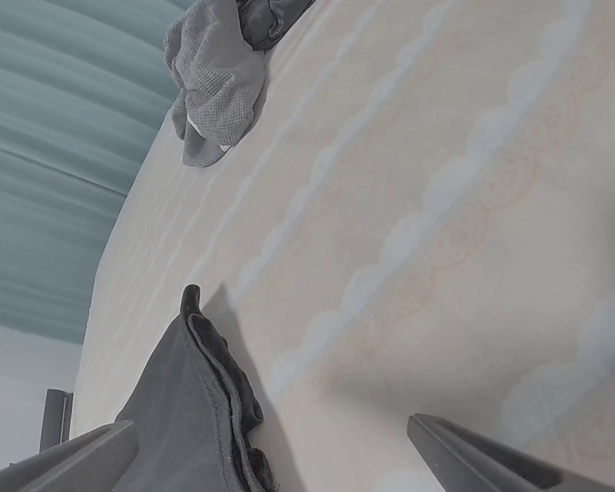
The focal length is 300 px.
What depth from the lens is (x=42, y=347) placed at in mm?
1792

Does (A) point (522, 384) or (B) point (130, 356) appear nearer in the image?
(A) point (522, 384)

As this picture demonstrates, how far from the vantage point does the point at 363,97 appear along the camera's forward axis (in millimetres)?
174

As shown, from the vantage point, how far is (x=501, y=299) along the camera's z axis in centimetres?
8.9

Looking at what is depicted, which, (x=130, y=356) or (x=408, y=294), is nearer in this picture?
(x=408, y=294)

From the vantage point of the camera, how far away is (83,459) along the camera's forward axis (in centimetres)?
5.0

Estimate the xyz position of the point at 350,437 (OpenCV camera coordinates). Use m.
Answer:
(0.019, 0.076, 0.106)

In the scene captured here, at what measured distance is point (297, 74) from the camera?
257 mm

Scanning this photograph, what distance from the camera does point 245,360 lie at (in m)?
0.169

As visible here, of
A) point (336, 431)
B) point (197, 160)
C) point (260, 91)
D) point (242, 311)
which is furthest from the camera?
point (197, 160)

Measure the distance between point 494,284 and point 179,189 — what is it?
43.2cm

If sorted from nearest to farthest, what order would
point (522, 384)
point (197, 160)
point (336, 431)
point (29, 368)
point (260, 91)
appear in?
point (522, 384), point (336, 431), point (260, 91), point (197, 160), point (29, 368)

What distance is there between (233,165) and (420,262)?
226mm

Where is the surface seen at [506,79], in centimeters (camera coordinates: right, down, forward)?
(8.7, -7.3, 11.0)

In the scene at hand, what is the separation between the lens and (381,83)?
0.549 feet

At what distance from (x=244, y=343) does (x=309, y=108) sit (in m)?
0.174

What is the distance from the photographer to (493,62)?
116 millimetres

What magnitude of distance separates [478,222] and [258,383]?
0.441 feet

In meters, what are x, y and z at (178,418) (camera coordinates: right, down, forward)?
(-0.090, 0.123, 0.178)

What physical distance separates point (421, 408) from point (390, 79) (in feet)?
0.549

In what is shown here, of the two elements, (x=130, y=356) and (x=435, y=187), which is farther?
(x=130, y=356)

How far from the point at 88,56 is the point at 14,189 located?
34.43 inches

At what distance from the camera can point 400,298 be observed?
116 mm
